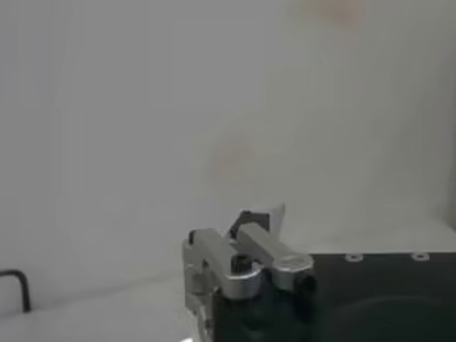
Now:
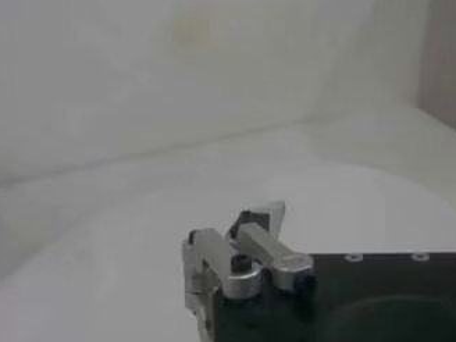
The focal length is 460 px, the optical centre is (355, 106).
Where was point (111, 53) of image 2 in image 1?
[157, 181]
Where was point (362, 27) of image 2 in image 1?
[391, 147]
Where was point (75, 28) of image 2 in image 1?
[126, 160]
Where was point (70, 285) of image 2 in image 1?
out of view
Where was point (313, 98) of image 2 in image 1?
[344, 216]
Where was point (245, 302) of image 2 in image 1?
on the gripper
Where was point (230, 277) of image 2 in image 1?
on the gripper
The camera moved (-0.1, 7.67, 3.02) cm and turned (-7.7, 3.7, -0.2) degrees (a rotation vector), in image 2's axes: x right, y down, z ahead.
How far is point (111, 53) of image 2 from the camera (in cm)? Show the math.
Match in image 1: (157, 181)
Lens distortion: small
Without the rotation = (157, 181) rotated by (7.7, -3.7, 0.2) degrees = (123, 119)
Disparity in y = 119 - 53 = 66 px
Pixels from centre = 119 - 106 = 13 px
Depth = (focal length · move down - pixels from centre · move ahead) / disparity = (460 · 7.67 - 13 · 3.02) / 66 = (3528.2 - 39.26) / 66 = 3488.94 / 66 = 52.9 cm
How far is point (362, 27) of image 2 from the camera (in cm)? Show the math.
Match in image 1: (391, 147)
Lens distortion: small
Without the rotation = (391, 147) rotated by (7.7, -3.7, 0.2) degrees = (361, 85)
Disparity in y = 85 - 27 = 58 px
Pixels from centre = 85 - 106 = -21 px
Depth = (focal length · move down - pixels from centre · move ahead) / disparity = (460 · 7.67 - (-21) · 3.02) / 58 = (3528.2 - (-63.42)) / 58 = 3591.62 / 58 = 61.9 cm
